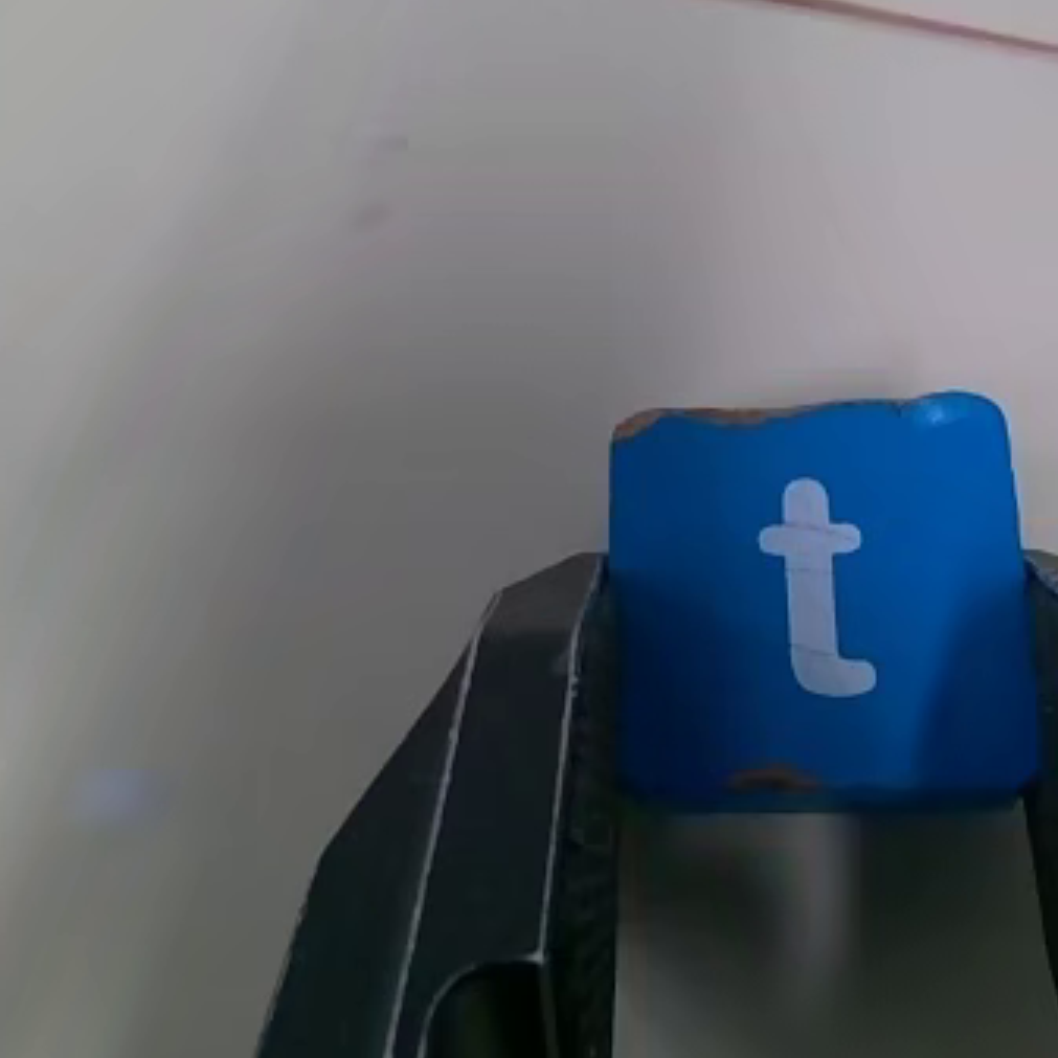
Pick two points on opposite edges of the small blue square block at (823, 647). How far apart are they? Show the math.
True span ≈ 3.1 cm
Edges: (811, 410), (831, 805)
Apparent span = sqrt((831 - 811)^2 + (805 - 410)^2) = 396 px
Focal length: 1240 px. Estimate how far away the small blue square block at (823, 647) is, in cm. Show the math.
Depth = focal length * true span / apparent span = 1240 * 3.1 / 396 = 9.7 cm
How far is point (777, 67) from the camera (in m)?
0.139
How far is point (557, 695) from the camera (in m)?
0.075
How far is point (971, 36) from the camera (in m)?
0.141
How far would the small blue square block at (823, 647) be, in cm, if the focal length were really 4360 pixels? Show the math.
Depth = focal length * true span / apparent span = 4360 * 3.1 / 396 = 34.1 cm
